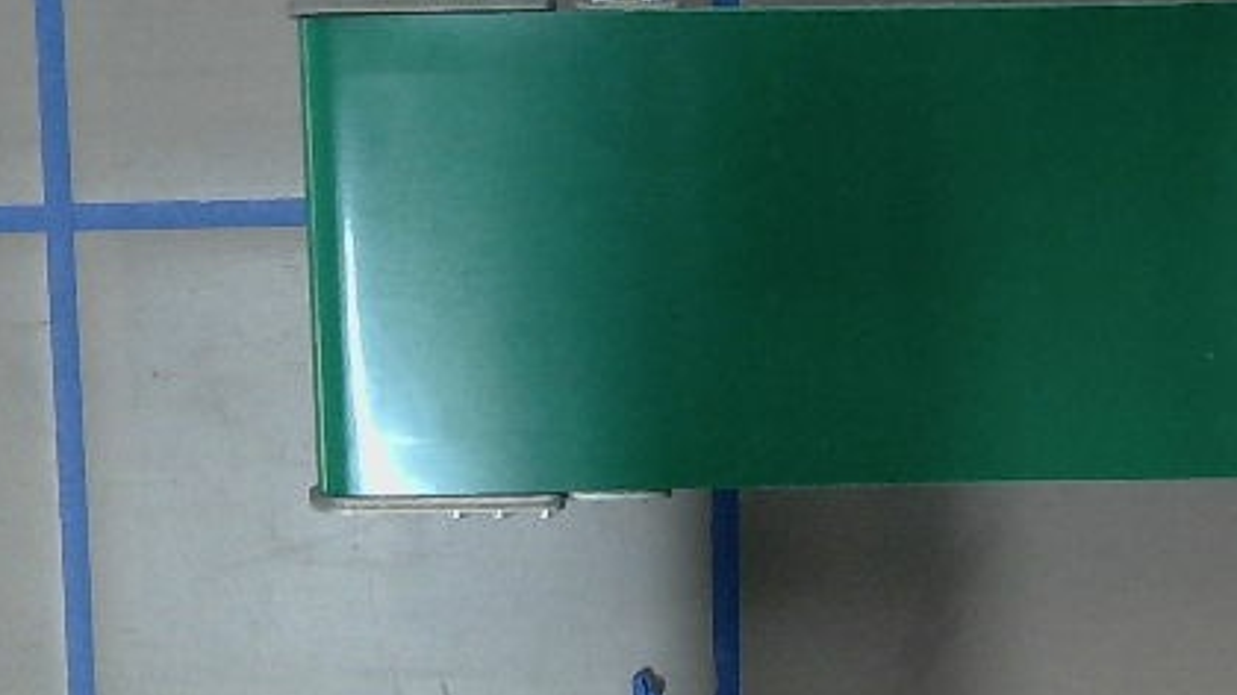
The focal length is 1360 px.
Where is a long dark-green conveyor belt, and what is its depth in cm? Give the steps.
Pixel: (946, 245)
Edges: (933, 10), (940, 481)
Span in the image = √((940 − 933)² + (481 − 10)²) = 471 px
True span ≈ 14.5 cm
Distance from the camera = focal length × true span ÷ span in the image = 1360 × 14.5 ÷ 471 = 41.9 cm
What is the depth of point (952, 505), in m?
0.502
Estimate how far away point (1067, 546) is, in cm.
50.4
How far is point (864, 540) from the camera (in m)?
0.503
